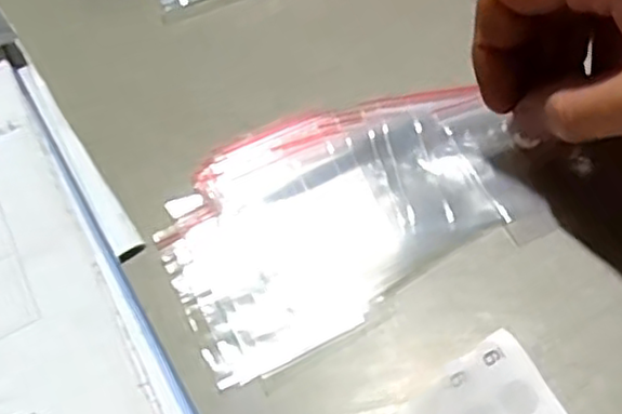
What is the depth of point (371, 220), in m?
0.275
